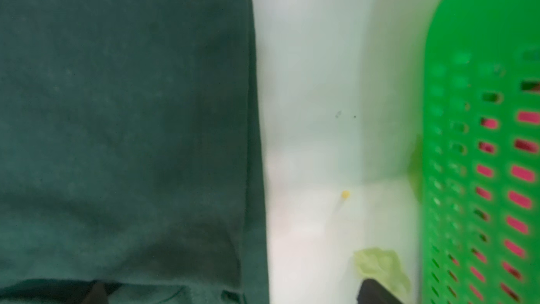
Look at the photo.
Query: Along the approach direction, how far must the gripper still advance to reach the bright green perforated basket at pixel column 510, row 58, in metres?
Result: In the pointing direction, the distance still to close between the jaws and the bright green perforated basket at pixel column 510, row 58 is 0.013 m.
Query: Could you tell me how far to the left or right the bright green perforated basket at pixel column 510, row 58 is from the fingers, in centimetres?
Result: To line the gripper up with the bright green perforated basket at pixel column 510, row 58, it needs to move 7.8 cm to the right.
